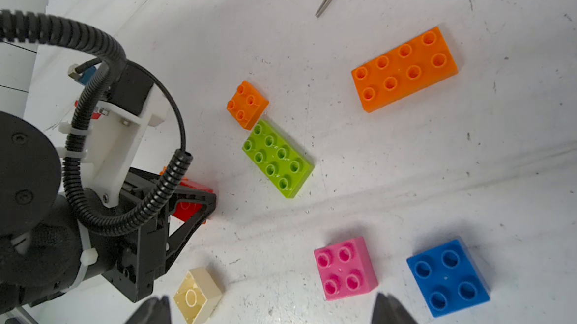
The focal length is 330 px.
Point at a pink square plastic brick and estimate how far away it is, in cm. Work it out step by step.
Pixel: (347, 273)
Endpoints: (321, 277), (371, 262)
Size in the image = √((371 − 321)² + (277 − 262)²) = 52 px
Real size ≈ 3.5 cm
Distance from the camera = focal length × real size ÷ size in the image = 330 × 3.5 ÷ 52 = 22.2 cm
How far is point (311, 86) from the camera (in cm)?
28.1
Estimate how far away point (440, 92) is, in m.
0.223
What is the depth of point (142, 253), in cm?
22.1
